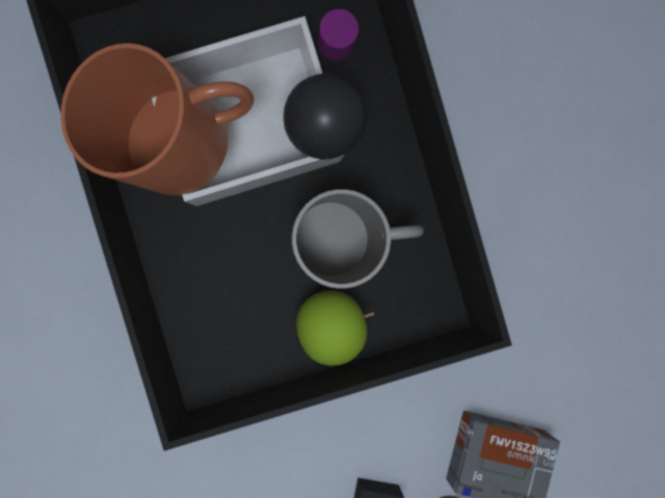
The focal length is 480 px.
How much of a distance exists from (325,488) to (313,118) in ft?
1.155

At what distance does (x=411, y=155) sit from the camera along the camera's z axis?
476 mm

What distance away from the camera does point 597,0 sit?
0.495 metres

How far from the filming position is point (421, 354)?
43.7 centimetres

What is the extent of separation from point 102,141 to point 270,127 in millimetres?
157

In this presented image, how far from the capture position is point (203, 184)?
389 millimetres

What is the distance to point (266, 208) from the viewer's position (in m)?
0.463

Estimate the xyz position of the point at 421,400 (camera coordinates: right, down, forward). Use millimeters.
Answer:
(86, 150, 484)

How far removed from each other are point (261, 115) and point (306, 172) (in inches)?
2.71

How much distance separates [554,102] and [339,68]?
214mm

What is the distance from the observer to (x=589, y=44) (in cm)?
49.5

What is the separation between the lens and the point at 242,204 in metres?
0.461

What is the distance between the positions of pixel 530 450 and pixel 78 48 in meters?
0.568

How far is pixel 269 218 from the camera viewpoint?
1.520 ft

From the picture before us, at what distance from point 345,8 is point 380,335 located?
31.8cm

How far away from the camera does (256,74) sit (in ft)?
1.499

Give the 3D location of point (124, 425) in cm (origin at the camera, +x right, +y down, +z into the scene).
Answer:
(-20.2, 17.1, 45.6)

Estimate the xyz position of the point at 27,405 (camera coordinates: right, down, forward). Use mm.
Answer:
(-293, 150, 446)
